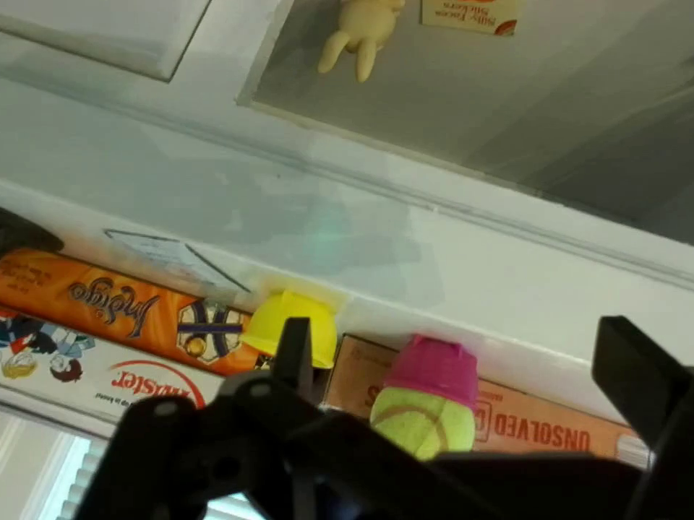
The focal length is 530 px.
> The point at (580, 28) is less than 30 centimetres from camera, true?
no
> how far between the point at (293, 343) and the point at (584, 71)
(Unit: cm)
Best guess: 60 centimetres.
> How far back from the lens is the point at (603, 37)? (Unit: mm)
That's 556 millimetres.
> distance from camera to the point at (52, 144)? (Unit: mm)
300 millimetres.
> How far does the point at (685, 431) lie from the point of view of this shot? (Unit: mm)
91 millimetres, roughly.
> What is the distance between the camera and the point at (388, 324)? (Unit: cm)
The point at (388, 324) sits about 32 centimetres away.
